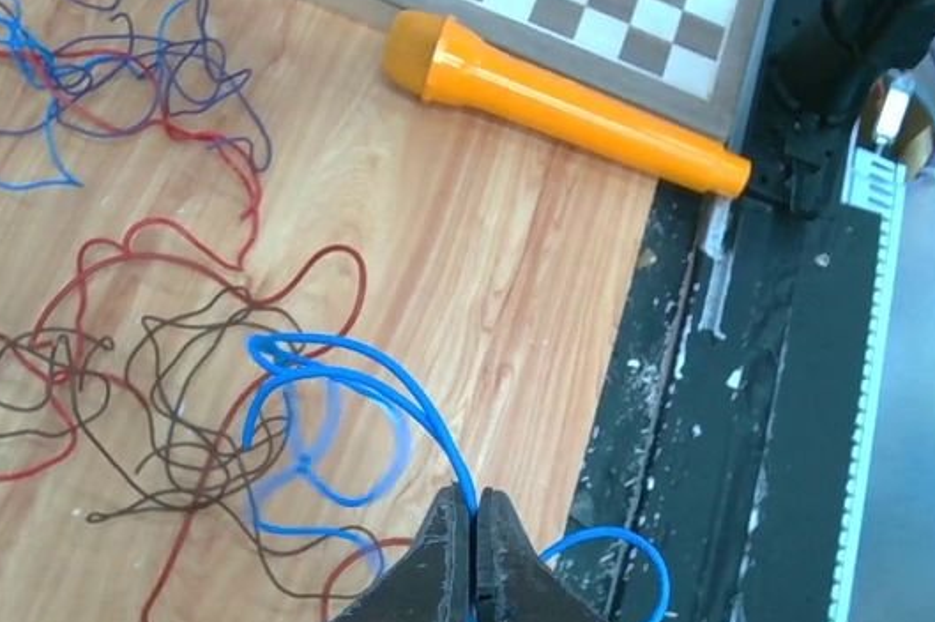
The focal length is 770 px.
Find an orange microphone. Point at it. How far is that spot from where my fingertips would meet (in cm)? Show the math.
Where the fingertips would meet: at (473, 505), depth ≈ 14.9 cm
Orange microphone: at (442, 64), depth ≈ 43.5 cm
Ahead = object depth - fingertip depth = 43.5 - 14.9 = 28.6 cm
Right of the fingertips ≈ -2.0 cm
Down from the fingertips ≈ -21.8 cm
Total distance = √(ahead² + right² + down²) = √(28.6² + (-2.0)² + (-21.8)²) = 36.0 cm
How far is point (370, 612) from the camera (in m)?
0.087
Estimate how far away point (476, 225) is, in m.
0.456
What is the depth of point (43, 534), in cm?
36.5
